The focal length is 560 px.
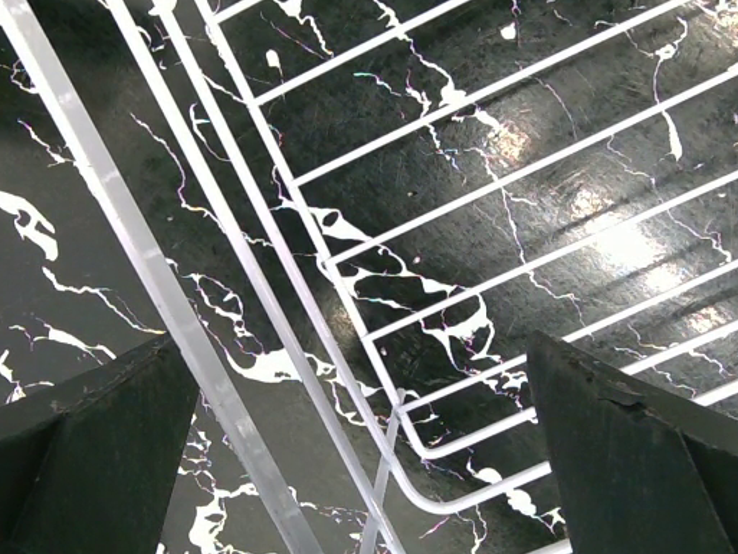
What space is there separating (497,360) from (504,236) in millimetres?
49

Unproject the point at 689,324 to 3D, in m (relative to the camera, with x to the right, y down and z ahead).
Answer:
(0.125, 0.018, 0.215)

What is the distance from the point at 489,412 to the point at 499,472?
2.6 centimetres

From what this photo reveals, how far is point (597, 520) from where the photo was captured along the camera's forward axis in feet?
0.351

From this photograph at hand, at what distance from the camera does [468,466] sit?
0.230 metres

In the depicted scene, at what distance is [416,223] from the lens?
0.220 m

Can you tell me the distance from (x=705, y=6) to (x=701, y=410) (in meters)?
0.174

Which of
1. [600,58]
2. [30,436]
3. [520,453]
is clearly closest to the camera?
[30,436]

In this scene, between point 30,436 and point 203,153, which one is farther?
point 203,153

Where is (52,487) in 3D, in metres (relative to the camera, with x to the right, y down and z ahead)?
(-0.044, 0.030, 0.079)

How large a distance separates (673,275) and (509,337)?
6.7cm

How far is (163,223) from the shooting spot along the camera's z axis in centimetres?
22.9

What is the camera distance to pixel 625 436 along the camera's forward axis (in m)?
0.097

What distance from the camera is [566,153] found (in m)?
0.211

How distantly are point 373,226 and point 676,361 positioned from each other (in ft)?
0.427

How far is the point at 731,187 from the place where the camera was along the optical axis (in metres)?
0.207

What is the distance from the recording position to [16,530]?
71 mm

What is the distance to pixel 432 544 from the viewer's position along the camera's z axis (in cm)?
23.6

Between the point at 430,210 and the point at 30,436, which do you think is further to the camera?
the point at 430,210

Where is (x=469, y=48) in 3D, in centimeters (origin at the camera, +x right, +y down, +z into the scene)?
(3.8, -8.6, 21.0)

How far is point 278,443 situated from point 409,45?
6.64 inches

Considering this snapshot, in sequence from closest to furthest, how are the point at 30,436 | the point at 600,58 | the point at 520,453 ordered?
the point at 30,436, the point at 600,58, the point at 520,453
